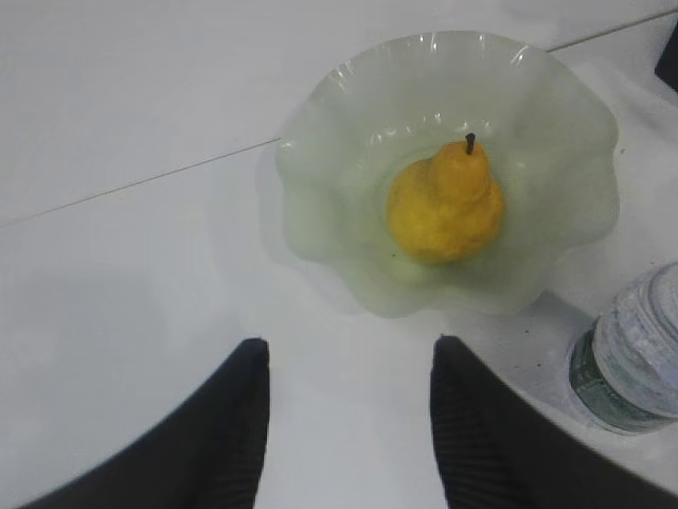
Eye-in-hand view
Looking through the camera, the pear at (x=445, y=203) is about 310 millimeters away.
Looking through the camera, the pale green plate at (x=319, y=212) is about 365 millimeters away.
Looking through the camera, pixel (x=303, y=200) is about 360 millimeters away.
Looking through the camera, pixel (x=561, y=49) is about 432 millimeters away.
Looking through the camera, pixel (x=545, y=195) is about 357 millimeters away.
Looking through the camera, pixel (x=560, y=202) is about 338 millimeters away.
